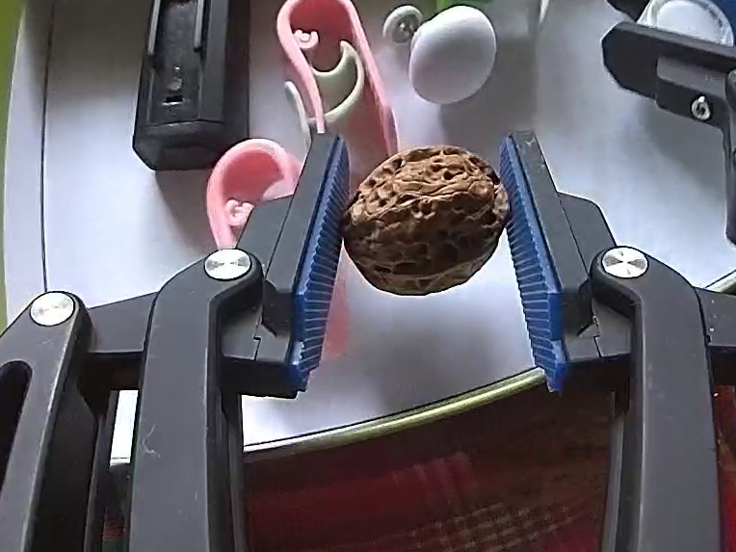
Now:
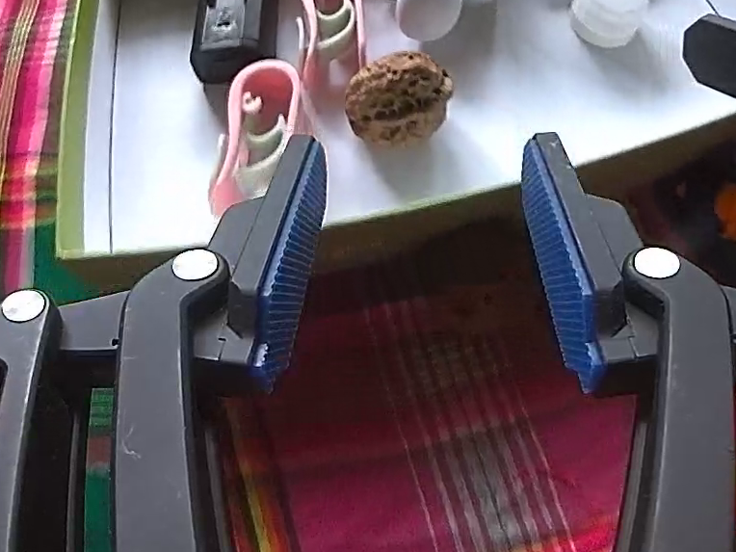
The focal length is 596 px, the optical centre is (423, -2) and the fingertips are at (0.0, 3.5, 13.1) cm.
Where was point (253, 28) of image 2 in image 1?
[215, 103]
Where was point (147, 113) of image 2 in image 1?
[87, 208]
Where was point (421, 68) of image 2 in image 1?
[466, 195]
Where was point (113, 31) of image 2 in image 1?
[38, 91]
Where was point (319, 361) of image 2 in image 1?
[335, 543]
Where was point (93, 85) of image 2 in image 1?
[11, 172]
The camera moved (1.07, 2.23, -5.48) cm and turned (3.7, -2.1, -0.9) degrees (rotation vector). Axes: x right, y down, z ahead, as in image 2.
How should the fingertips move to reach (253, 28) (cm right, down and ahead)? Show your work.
Match in image 1: (215, 103)
Lens distortion: small
With the camera's turn undone = (215, 103) rotated by (-3.7, 2.1, 0.9) degrees = (235, 139)
Shift in y = 139 - 28 = 111 px
Pixels from centre = 139 - (-2) = 141 px
Depth = (focal length * move down - pixels from centre * move ahead) / shift = (596 * 2.23 - 141 * (-5.48)) / 111 = (1329.08 - (-772.68)) / 111 = 2101.76 / 111 = 18.9 cm
Right of the camera = (x - centre x) * depth / focal length = (253 - 423) * 18.9 / 596 = -5.4 cm
Down from the camera = (y - centre y) * depth / focal length = (28 - (-2)) * 18.9 / 596 = 1.0 cm
Offset = (right, down, depth) - fingertips = (-5.4, 1.0, 18.9) - (0.0, 3.5, 13.1) = (-5.4, -2.5, 5.8) cm
If I closed now, would that point be between the fingertips? no
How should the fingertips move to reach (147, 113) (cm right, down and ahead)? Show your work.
Match in image 1: (87, 208)
Lens distortion: too large to triangulate
Estimated depth ≈ 17.8 cm
Right of the camera ≈ -9.0 cm
Down from the camera ≈ 3.8 cm
Offset = (right, down, depth) - fingertips = (-9.0, 3.8, 17.8) - (0.0, 3.5, 13.1) = (-9.0, 0.3, 4.7) cm
If I closed now, would that point be between the fingertips? no
